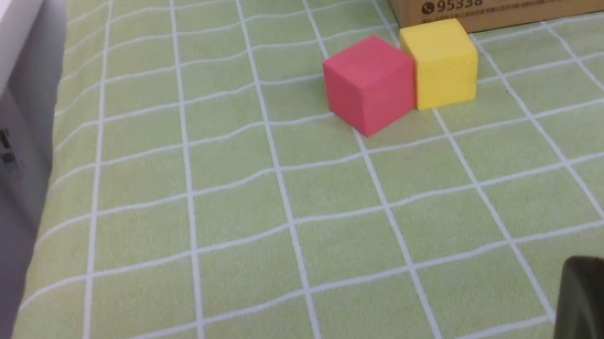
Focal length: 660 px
How wide is the pink block located at (370, 84), so I know how far to open the claw, in inches?
Answer: I'd estimate 2.4 inches.
Let's figure out how wide the yellow block located at (444, 53) is. Report lengths in inches.
Answer: Approximately 1.5 inches.
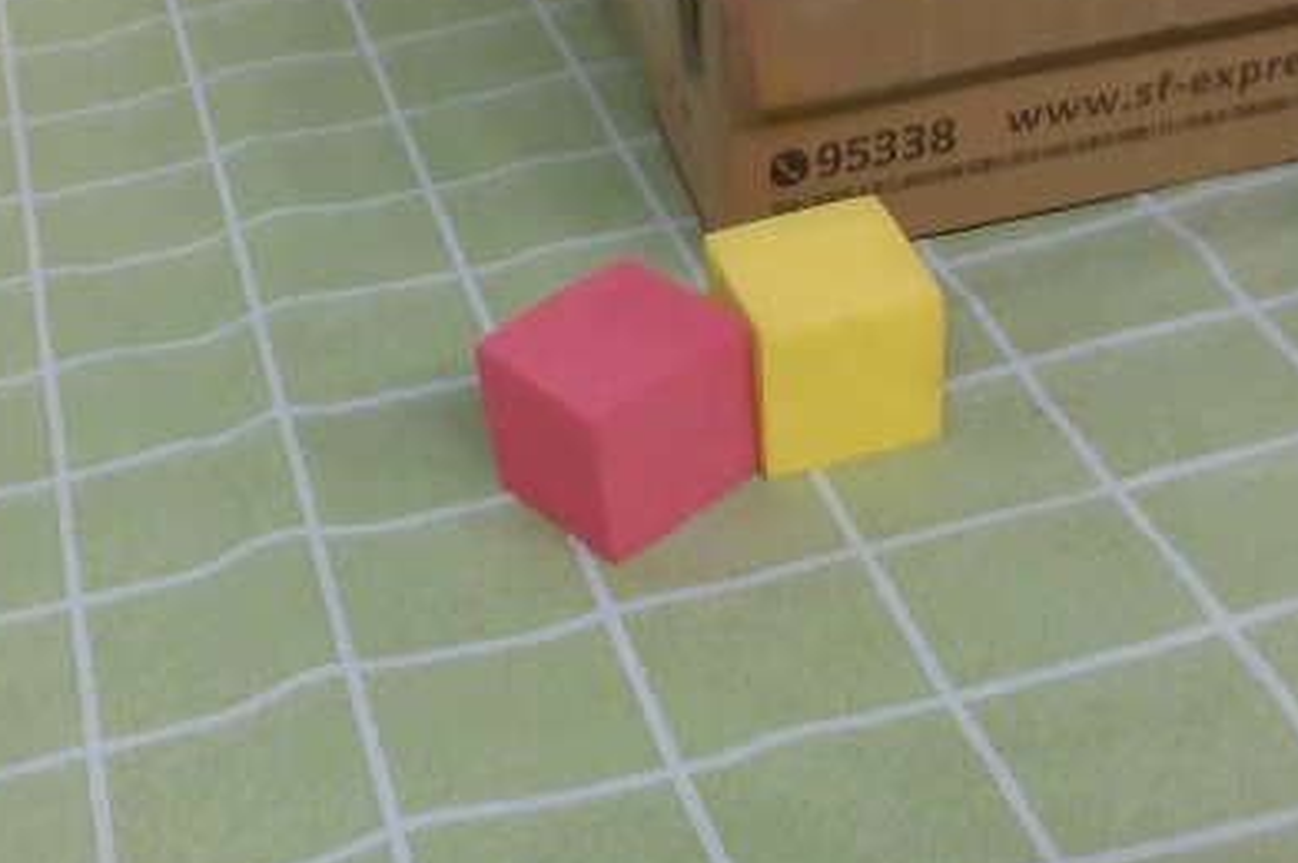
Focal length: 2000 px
How wide is the yellow cube located at (834, 293), so I know how far to open the claw, in inches?
Answer: I'd estimate 1.5 inches.
Let's figure out how wide the pink cube located at (622, 393) is. Report lengths in inches.
Answer: Approximately 2.4 inches.
